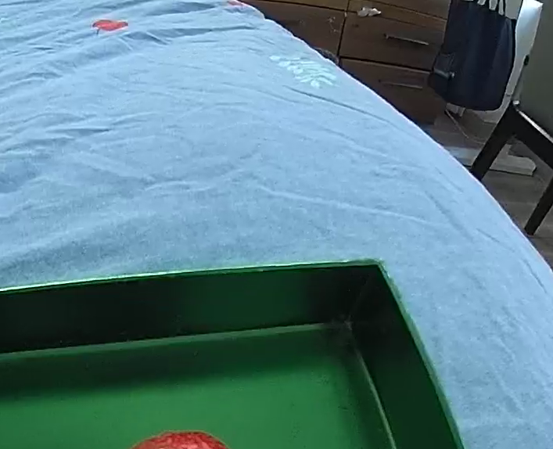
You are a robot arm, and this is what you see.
Quick one: the point at (x=432, y=292) or the point at (x=415, y=186), which is farther out from the camera?
Answer: The point at (x=415, y=186).
Depth-wise, which is further back, the point at (x=543, y=240) or the point at (x=307, y=98)?
Answer: The point at (x=543, y=240).
i need the depth for the point at (x=389, y=55)
Answer: 152.0 centimetres.
Is the point at (x=66, y=64) nearer the camera than the point at (x=307, y=405), or is it the reverse?
Answer: The point at (x=307, y=405).
